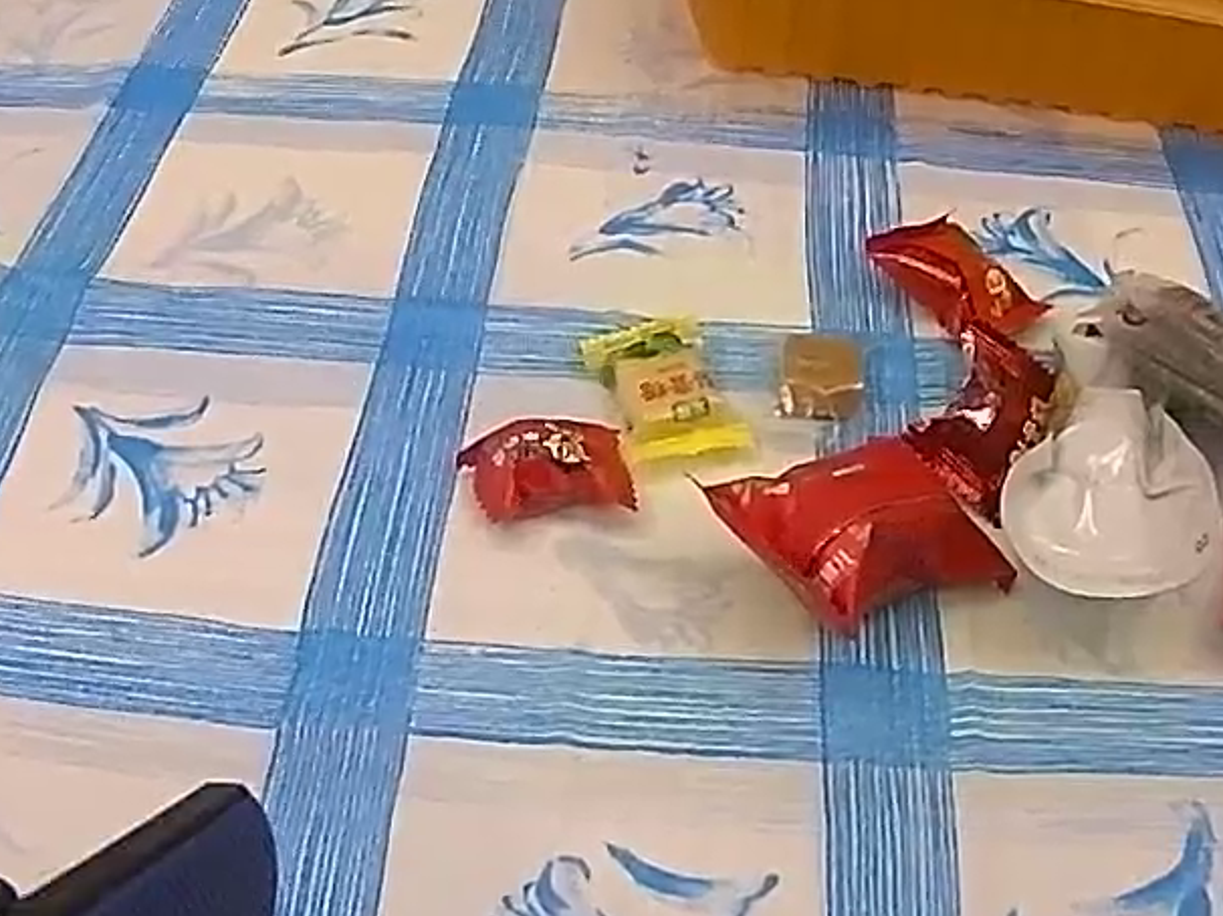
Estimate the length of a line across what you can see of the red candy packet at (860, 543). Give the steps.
True size ≈ 3.5 cm
Edges: (836, 453), (877, 605)
Size in pixels = sqrt((877 - 836)^2 + (605 - 453)^2) = 157 px
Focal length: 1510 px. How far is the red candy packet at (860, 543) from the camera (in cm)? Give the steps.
Depth = focal length * true size / size in pixels = 1510 * 3.5 / 157 = 33.7 cm
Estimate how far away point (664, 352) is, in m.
0.388
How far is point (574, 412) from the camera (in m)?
0.382
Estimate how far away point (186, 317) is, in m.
0.393
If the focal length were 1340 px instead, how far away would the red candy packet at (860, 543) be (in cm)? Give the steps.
Depth = focal length * true size / size in pixels = 1340 * 3.5 / 157 = 29.9 cm
